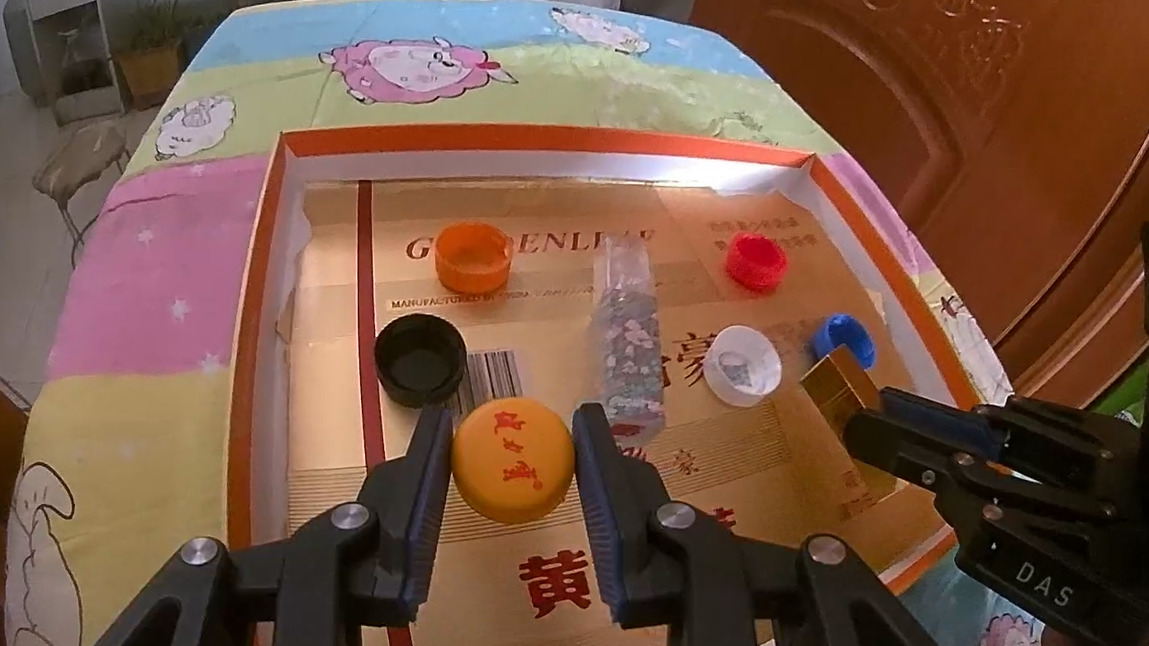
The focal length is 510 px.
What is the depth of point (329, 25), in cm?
36.2
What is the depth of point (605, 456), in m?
0.097
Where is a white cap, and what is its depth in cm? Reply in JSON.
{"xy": [742, 365], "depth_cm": 17.7}
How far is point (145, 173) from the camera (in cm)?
21.4
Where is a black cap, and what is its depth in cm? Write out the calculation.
Location: (420, 350)
Edges: (377, 368), (465, 350)
Size in the image = √((465 - 377)² + (368 - 350)²) = 90 px
True size ≈ 2.9 cm
Depth = focal length · true size / size in the image = 510 · 2.9 / 90 = 16.4 cm
